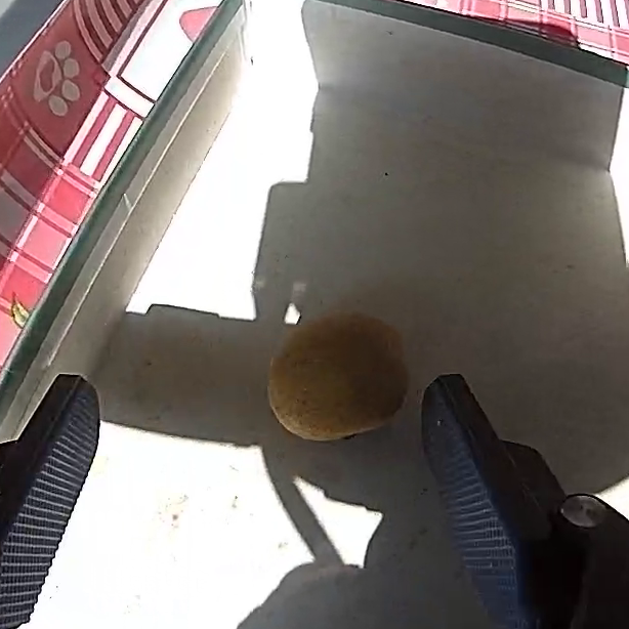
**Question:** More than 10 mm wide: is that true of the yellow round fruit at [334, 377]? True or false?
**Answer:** true

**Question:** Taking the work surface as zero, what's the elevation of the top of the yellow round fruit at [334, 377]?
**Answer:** 29 mm

